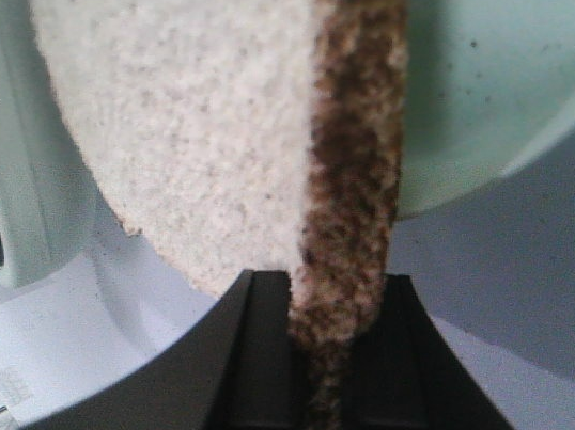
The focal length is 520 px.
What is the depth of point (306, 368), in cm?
8.9
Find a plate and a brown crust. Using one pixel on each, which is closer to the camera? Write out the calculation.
Plate: pixel (518, 79), depth ≈ 10.0 cm
Brown crust: pixel (353, 206), depth ≈ 8.0 cm
Depths: 8.0 < 10.0
Closer to the camera: brown crust
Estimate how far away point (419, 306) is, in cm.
10.1
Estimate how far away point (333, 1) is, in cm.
6.8
